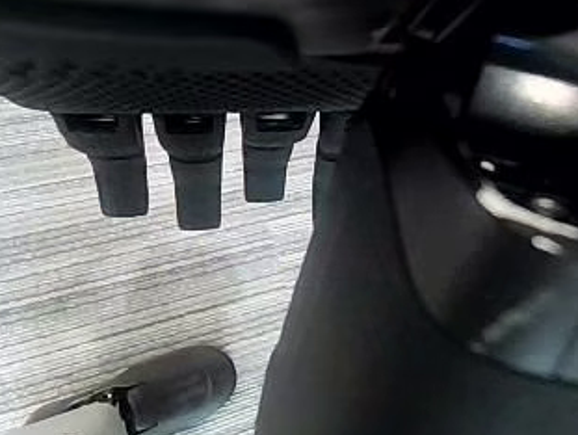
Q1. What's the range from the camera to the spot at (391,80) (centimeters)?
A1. Roughly 6.2 cm.

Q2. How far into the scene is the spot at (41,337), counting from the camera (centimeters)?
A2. Roughly 54.5 cm.

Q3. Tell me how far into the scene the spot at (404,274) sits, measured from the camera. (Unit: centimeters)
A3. Roughly 5.2 cm.

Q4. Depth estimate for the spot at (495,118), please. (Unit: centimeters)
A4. Roughly 5.5 cm.

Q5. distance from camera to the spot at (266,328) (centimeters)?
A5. Roughly 58.9 cm.

